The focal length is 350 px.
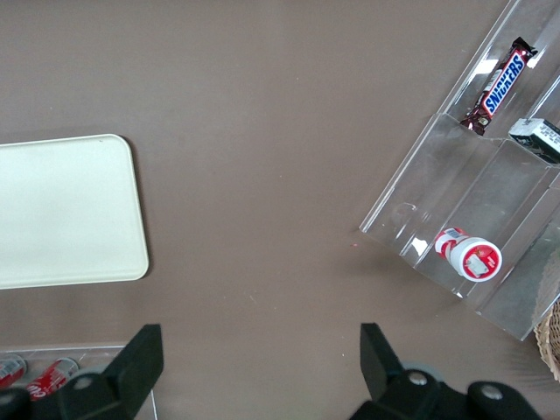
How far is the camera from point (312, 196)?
0.591 metres

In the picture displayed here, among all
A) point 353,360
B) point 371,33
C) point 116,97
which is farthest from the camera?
point 353,360

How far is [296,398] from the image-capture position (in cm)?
65.9

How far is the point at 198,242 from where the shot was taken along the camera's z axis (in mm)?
616

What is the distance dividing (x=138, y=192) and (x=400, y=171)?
0.447 m

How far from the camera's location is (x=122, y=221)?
61.4 cm

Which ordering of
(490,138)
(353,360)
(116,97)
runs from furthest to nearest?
(353,360) > (116,97) > (490,138)

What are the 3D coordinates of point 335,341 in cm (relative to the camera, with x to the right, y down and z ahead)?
(9.2, 24.6, 63.6)

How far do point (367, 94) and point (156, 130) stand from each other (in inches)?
14.00

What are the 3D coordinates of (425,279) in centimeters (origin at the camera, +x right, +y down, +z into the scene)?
(24.4, 12.6, 60.5)

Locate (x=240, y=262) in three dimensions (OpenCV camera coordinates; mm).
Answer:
(-80, 97, 618)

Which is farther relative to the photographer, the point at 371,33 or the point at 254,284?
the point at 254,284

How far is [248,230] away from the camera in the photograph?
0.607m

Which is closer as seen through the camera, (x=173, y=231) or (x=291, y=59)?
(x=291, y=59)

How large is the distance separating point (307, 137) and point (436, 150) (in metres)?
0.208

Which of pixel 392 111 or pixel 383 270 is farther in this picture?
pixel 383 270

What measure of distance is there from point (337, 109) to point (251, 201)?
0.686ft

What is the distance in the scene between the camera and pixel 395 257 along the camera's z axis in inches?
23.73

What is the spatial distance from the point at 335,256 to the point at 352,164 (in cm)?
16.2

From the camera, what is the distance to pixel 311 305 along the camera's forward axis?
62.5 centimetres

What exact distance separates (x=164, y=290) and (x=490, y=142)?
1.980ft

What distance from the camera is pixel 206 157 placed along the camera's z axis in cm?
58.9

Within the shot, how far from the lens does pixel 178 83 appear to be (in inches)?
22.51
